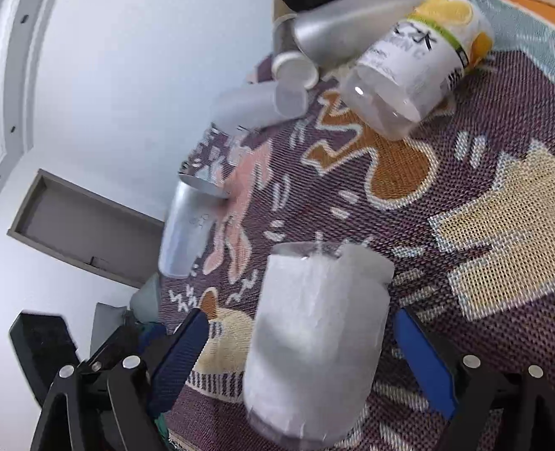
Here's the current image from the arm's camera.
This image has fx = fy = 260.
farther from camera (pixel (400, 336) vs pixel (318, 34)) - Pixel (318, 34)
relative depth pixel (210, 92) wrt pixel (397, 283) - 155.5 centimetres
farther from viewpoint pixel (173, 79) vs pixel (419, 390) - Pixel (173, 79)
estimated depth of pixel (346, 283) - 10.8 centimetres
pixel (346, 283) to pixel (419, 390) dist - 7.6 centimetres
